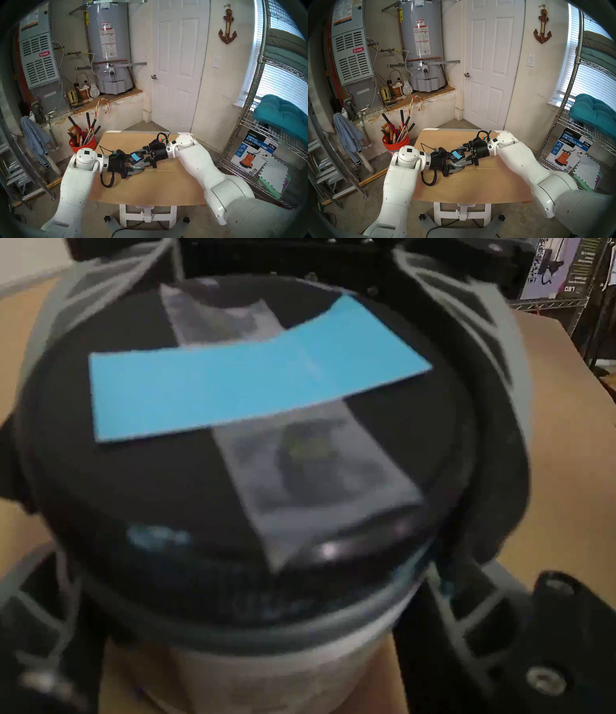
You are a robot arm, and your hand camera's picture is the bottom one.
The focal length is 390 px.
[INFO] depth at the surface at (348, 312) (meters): 0.079
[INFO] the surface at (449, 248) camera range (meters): 0.093
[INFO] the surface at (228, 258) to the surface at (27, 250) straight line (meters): 1.015
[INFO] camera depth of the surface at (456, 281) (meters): 0.092
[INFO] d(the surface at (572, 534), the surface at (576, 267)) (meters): 1.330
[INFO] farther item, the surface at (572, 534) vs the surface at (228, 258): surface at (572, 534)
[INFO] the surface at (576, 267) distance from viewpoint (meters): 1.063
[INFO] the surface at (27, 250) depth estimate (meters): 0.748
